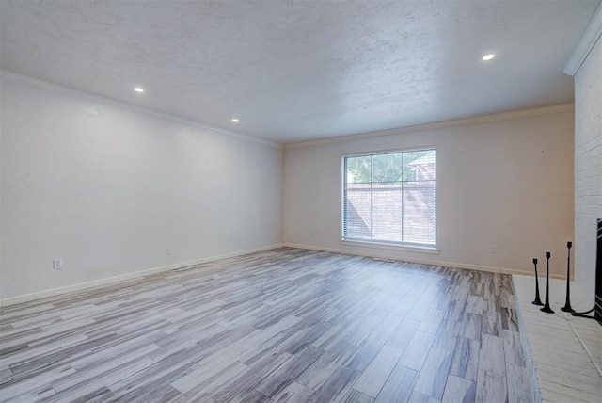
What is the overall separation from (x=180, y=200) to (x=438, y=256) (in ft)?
16.2

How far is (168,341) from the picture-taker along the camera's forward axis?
2316mm

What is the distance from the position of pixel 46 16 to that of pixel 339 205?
17.6 feet

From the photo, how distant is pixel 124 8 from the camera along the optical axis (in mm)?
2055

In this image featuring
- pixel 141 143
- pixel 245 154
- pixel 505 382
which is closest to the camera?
pixel 505 382

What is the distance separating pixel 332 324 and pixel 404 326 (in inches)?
27.7

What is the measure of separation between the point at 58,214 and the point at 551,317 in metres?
5.40

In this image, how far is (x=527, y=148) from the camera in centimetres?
432

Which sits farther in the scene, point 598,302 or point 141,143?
point 141,143

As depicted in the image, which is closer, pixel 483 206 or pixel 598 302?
pixel 598 302

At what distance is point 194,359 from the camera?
2051 millimetres

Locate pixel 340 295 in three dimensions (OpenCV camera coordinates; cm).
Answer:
(52, 121, 345)

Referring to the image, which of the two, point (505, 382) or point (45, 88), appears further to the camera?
point (45, 88)

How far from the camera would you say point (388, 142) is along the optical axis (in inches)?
221

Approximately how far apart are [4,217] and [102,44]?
7.69 ft

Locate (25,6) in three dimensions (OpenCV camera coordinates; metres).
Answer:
(-2.10, -1.49, 2.04)

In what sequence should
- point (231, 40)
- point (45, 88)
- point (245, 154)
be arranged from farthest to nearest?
point (245, 154)
point (45, 88)
point (231, 40)

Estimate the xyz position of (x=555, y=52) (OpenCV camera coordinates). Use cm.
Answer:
(251, -147, 262)

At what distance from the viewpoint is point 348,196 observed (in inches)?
248

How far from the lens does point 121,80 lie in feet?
10.8

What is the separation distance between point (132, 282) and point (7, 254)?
1.38m

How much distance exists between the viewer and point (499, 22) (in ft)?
7.19

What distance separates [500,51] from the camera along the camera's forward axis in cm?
262
